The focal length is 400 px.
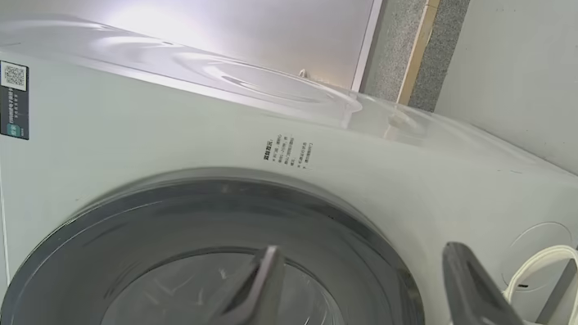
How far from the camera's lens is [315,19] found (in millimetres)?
1325

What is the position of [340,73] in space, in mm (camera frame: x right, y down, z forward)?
(174, -297, 1373)

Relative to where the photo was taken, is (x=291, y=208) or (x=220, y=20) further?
(x=220, y=20)

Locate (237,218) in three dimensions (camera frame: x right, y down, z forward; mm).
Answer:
(-51, 57, 415)

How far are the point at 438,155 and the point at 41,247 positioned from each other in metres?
0.410

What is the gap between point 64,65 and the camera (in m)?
0.398

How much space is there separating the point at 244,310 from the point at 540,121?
29.90 inches

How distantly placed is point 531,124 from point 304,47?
2.665 ft

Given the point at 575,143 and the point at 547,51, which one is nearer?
the point at 575,143

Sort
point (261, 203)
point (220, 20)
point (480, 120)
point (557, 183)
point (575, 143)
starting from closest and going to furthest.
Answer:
point (261, 203), point (557, 183), point (575, 143), point (480, 120), point (220, 20)

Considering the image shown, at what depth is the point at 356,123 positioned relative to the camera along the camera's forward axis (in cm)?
46.8

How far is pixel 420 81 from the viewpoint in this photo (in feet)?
3.496

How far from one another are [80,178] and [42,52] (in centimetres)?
11.9

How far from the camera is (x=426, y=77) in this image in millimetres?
1066

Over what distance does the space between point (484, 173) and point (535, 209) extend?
98 millimetres

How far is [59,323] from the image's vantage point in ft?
1.555

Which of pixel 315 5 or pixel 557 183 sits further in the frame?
pixel 315 5

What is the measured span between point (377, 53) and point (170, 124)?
3.456ft

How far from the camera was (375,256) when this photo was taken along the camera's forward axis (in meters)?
0.428

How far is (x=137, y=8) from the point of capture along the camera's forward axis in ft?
4.188

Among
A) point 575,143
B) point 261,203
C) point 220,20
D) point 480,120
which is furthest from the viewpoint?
point 220,20

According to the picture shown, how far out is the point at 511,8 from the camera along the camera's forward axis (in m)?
0.845

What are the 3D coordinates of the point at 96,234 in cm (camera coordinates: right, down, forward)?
(-18.2, 7.0, 41.8)
